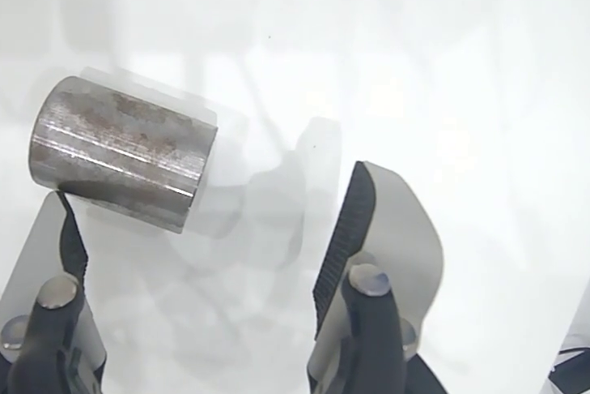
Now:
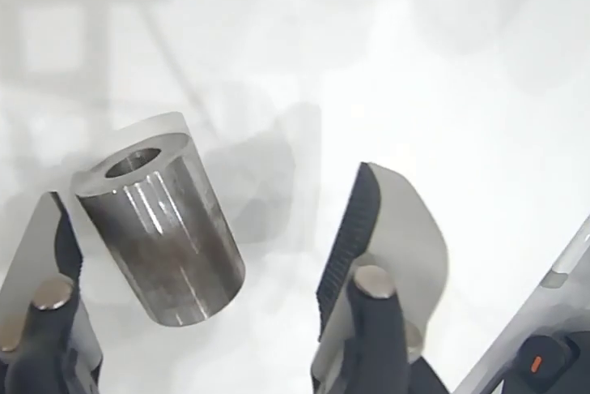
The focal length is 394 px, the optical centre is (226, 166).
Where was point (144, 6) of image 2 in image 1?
[34, 27]
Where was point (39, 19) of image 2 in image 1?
out of view
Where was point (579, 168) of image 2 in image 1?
out of view
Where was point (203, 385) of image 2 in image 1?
[225, 377]
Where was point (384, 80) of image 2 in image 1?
[280, 11]
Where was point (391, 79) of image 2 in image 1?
[288, 7]
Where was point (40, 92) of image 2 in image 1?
out of view
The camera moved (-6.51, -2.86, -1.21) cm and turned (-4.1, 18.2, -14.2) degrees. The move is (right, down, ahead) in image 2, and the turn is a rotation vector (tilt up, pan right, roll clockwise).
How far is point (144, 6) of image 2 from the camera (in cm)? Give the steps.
Same point in image 1: (34, 27)
Lens distortion: small
Corrected for the turn = (34, 27) rotated by (4.1, -18.2, 14.2) degrees = (-106, -117)
Parallax in x = -106 − 144 = -250 px
Pixels from centre = -106 − 226 = -332 px
Depth = (focal length × move right − pixels from centre × move ahead) / parallax = (394 × (-6.51) − (-332) × (-1.21)) / (-250) = (-2564.94 − 401.72) / (-250) = -2966.66 / (-250) = 11.9 cm
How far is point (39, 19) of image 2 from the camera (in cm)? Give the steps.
Same point in image 1: out of view, so can't triangulate
Estimated depth ≈ 11.4 cm
